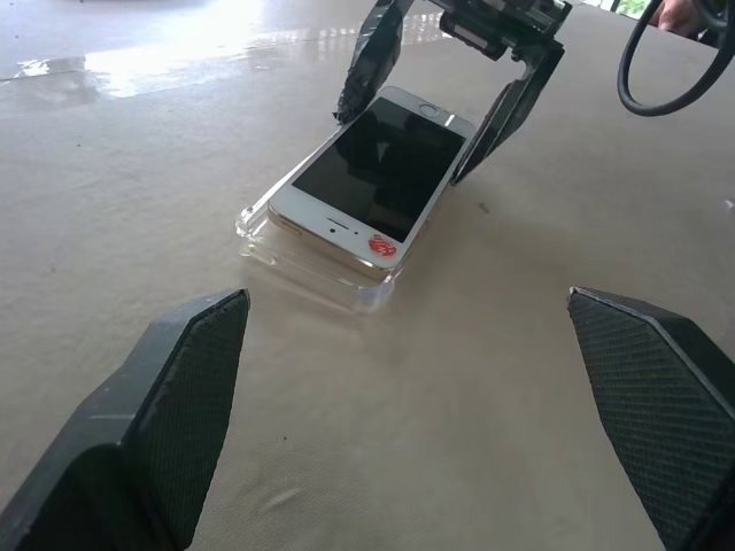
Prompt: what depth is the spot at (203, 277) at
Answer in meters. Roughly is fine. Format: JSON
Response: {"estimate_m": 0.15}

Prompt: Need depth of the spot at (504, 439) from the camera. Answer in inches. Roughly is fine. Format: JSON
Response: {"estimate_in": 5}

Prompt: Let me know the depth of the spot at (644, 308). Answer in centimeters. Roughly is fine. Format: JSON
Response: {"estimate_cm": 8}

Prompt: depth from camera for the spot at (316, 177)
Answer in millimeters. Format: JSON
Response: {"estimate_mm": 185}

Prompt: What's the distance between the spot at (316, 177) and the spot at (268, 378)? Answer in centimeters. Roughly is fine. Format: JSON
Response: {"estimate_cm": 9}

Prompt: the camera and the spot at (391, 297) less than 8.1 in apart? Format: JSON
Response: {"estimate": true}

